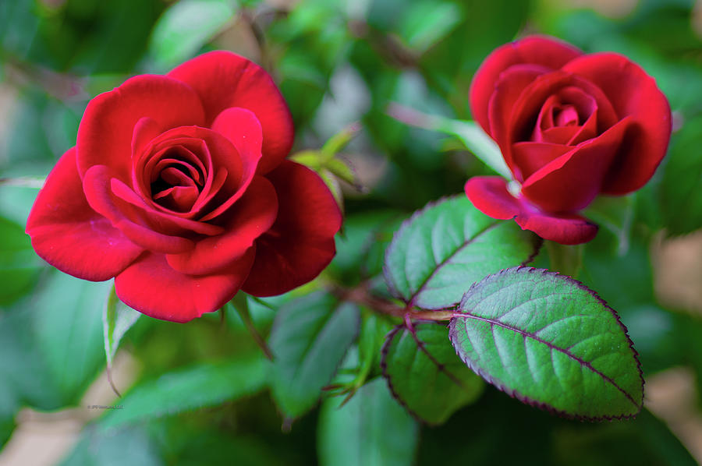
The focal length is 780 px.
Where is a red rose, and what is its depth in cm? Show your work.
Location: (186, 192)
Edges: (33, 206), (324, 185)
Apparent size = sqrt((324 - 33)**2 + (206 - 185)**2) = 292 px
Real size ~ 4.4 cm
Distance from the camera = focal length * real size / apparent size = 780 * 4.4 / 292 = 11.8 cm
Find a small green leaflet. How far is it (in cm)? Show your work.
Location: (549, 344)
Edges: (463, 297), (643, 395)
Apparent size = sqrt((643 - 463)**2 + (395 - 297)**2) = 205 px
Real size ~ 3.0 cm
Distance from the camera = focal length * real size / apparent size = 780 * 3.0 / 205 = 11.4 cm
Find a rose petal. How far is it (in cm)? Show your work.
Location: (635, 106)
Edges: (611, 53), (647, 179)
Apparent size = sqrt((647 - 611)**2 + (179 - 53)**2) = 131 px
Real size ~ 2.2 cm
Distance from the camera = focal length * real size / apparent size = 780 * 2.2 / 131 = 13.1 cm
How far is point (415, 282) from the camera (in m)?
0.134
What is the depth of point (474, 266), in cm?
13.0
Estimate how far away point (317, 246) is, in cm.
12.3
